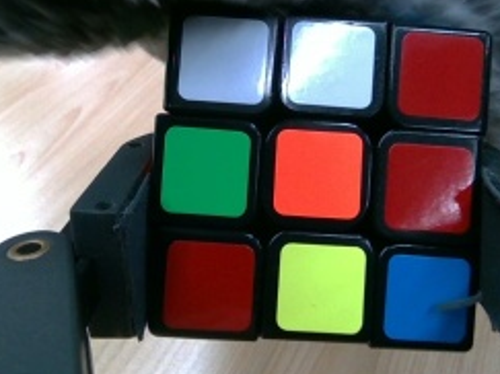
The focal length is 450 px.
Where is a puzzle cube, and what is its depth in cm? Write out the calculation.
Position in the image: (319, 181)
Edge pixels: (154, 171), (478, 188)
Size in pixels = √((478 − 154)² + (188 − 171)²) = 324 px
True size ≈ 6.1 cm
Depth = focal length × true size ÷ size in pixels = 450 × 6.1 ÷ 324 = 8.5 cm
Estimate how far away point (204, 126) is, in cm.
8.4
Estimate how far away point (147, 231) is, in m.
0.082
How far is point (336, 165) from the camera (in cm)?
8.3
